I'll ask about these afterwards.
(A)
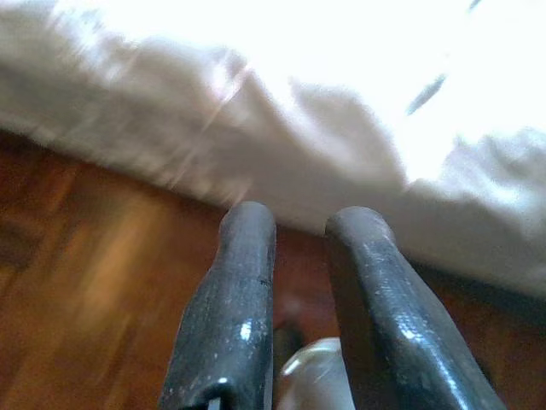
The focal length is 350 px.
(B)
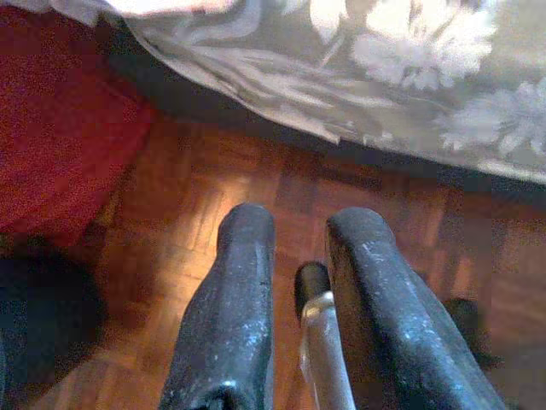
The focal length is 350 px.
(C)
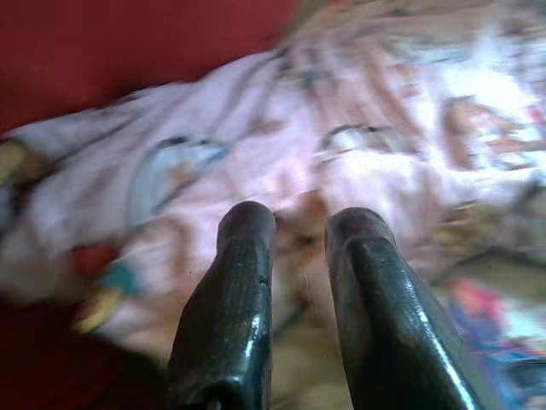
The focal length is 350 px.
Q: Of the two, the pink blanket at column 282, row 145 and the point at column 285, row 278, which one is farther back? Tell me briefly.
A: The pink blanket at column 282, row 145 is deeper.
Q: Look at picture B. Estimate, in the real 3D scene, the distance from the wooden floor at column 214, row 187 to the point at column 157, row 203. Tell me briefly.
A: About 12.0 cm.
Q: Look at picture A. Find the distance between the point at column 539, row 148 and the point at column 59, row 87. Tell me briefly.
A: Somewhere around 44.4 cm.
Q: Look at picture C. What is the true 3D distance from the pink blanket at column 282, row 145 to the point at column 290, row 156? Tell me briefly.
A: Estimated: 2.1 cm.
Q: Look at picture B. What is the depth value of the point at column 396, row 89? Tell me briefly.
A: Close to 33.5 cm.
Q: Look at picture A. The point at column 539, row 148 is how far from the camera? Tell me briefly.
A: The point at column 539, row 148 sits about 29.0 cm away.
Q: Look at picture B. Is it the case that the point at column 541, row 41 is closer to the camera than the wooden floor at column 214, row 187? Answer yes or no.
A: Yes
